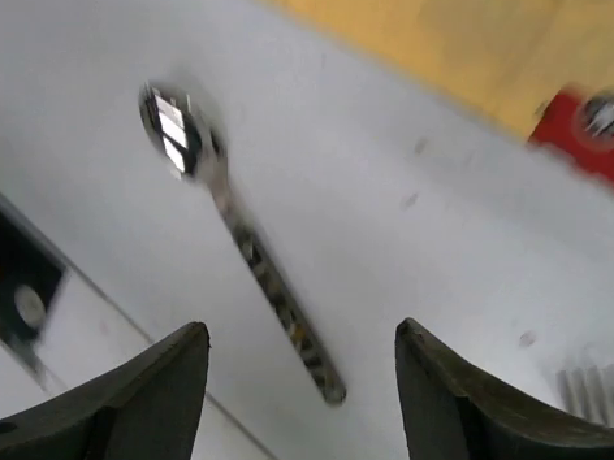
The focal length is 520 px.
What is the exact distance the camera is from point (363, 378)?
28.2cm

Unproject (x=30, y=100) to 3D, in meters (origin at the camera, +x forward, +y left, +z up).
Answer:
(0.371, 0.195, 0.091)

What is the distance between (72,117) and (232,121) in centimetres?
12.9

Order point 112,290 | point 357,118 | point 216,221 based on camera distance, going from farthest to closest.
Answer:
1. point 112,290
2. point 216,221
3. point 357,118

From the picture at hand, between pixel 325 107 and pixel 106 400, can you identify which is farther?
pixel 325 107

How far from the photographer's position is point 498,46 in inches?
9.28

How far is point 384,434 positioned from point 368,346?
52 mm

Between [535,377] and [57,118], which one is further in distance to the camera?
[57,118]

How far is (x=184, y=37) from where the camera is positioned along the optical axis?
0.309m

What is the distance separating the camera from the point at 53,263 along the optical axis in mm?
380

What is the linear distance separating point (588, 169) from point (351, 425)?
0.182 metres

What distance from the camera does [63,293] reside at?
0.379 meters

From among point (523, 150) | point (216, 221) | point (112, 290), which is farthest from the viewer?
point (112, 290)

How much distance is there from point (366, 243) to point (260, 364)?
0.337ft

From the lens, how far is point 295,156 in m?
0.286

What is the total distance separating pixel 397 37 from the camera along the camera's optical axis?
25.5 cm

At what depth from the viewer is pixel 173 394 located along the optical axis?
111 millimetres

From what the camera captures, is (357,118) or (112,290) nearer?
(357,118)

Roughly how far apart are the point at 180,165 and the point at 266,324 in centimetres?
10.7

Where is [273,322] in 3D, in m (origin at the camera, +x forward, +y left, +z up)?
(0.303, 0.020, -0.055)

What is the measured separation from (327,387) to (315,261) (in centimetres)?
7.2

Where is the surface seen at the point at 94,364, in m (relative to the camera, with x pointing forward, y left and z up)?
(0.370, 0.155, -0.098)

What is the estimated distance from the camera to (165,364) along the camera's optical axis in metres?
0.107
